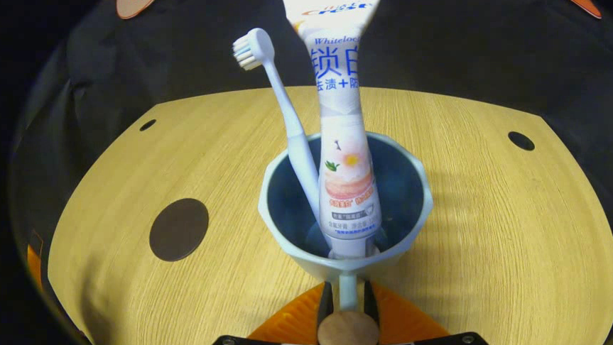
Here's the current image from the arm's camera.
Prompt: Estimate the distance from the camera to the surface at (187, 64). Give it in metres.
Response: 0.462

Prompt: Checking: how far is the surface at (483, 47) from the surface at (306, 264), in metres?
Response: 0.466

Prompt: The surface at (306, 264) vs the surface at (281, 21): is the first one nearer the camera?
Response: Yes

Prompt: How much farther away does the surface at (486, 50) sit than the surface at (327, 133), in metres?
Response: 0.159

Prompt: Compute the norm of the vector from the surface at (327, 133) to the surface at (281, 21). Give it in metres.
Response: 0.396

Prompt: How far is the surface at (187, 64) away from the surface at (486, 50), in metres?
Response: 0.657

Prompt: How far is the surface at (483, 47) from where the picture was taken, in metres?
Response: 0.256

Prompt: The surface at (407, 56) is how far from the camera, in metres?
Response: 0.346

